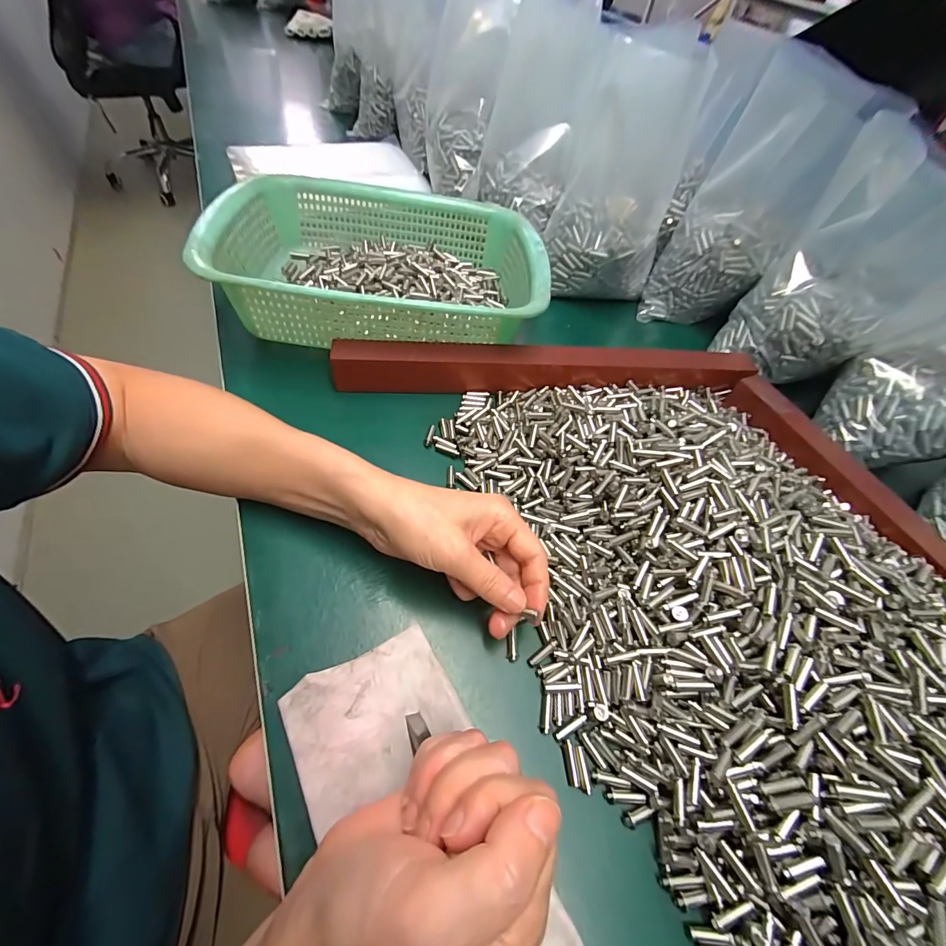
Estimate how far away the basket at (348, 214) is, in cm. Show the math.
Opposite edges: (184, 246), (551, 292)
Actual span: about 36.7 cm
Span in pixels = sqrt((551 - 184)^2 + (292 - 246)^2) = 370 px
Focal length: about 410 px
Depth = focal length * actual span / span in pixels = 410 * 36.7 / 370 = 40.7 cm
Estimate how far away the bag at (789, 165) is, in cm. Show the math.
Opposite edges: (836, 60), (684, 324)
Actual span: about 31.4 cm
Span in pixels = sqrt((836 - 684)^2 + (324 - 60)^2) = 305 px
Depth = focal length * actual span / span in pixels = 410 * 31.4 / 305 = 42.2 cm
